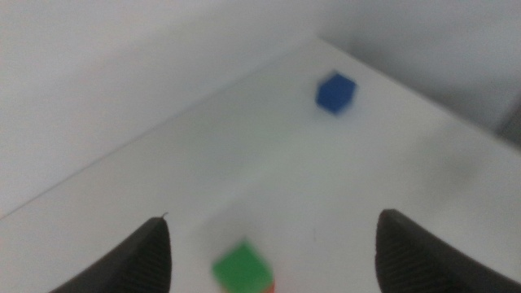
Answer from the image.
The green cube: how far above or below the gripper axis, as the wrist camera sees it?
7.8 inches down

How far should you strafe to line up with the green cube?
1.0 inches left

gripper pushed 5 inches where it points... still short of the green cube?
Yes

